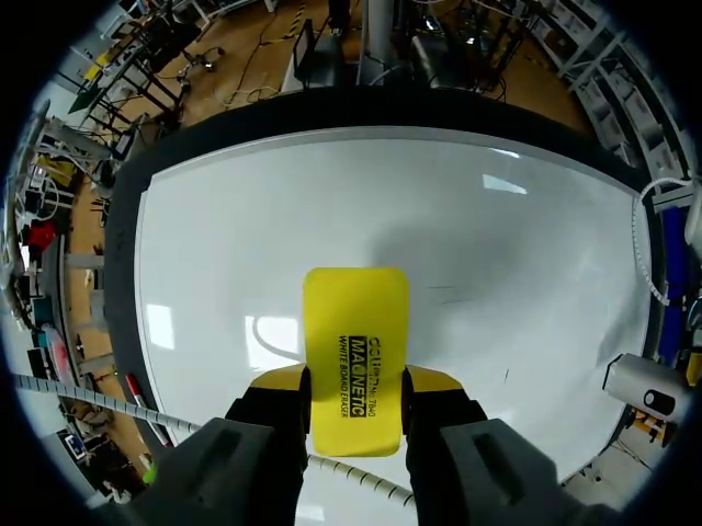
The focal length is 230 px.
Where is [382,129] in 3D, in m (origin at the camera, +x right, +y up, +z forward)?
(0.024, 0.131, 0.191)

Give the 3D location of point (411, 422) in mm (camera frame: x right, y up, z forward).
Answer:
(19, -53, 65)

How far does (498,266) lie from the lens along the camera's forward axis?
7.08 inches

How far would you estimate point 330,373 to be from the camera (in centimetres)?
9.1

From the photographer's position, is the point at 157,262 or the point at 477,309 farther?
the point at 157,262

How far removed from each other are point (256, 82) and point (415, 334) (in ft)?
5.235

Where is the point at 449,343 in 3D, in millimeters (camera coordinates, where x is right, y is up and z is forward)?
(80, -65, 181)

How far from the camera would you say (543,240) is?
0.176m

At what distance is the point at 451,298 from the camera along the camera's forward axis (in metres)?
0.182

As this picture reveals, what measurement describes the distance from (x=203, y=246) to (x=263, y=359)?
0.130 m

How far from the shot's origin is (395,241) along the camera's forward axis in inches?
7.36

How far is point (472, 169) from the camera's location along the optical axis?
18.3 centimetres

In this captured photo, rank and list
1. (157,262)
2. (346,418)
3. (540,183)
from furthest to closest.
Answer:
(157,262) → (540,183) → (346,418)

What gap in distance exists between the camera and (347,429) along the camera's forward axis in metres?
0.089

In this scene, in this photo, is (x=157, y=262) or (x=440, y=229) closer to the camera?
(x=440, y=229)

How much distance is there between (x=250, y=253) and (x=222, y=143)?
0.143m

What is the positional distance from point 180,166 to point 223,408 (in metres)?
0.297

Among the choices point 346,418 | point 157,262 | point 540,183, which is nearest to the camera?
point 346,418

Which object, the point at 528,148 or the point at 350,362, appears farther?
the point at 528,148

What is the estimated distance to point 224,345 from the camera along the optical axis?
195 millimetres

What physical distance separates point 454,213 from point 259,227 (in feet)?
0.572

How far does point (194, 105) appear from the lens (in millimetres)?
1065

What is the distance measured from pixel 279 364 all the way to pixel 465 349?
0.553 ft
